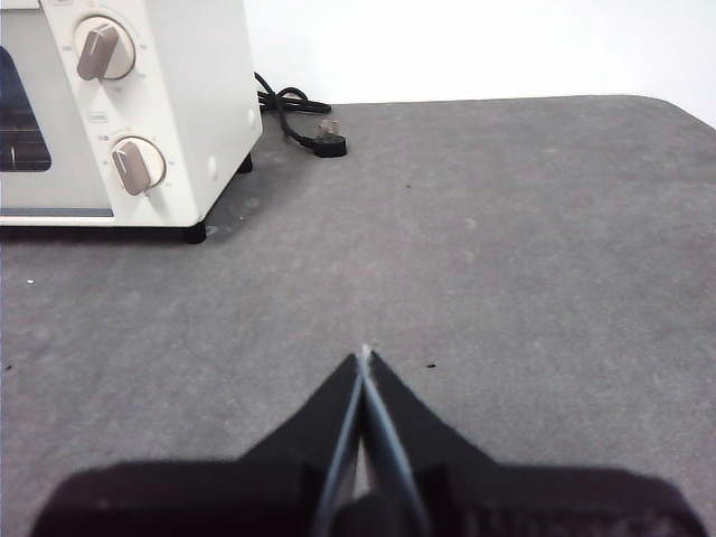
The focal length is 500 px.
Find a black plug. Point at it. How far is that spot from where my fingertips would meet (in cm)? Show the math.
Where the fingertips would meet: pixel (366, 364), depth ≈ 13.4 cm
Black plug: pixel (329, 144), depth ≈ 56.0 cm
Ahead = object depth - fingertip depth = 56.0 - 13.4 = 42.6 cm
Right of the fingertips ≈ -4.1 cm
Down from the fingertips ≈ -16.2 cm
Straight-line distance = √(ahead² + right² + down²) = √(42.6² + (-4.1)² + (-16.2)²) = 45.8 cm
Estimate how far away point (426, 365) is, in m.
0.292
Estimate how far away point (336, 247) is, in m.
0.402
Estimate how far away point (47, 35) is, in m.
0.307
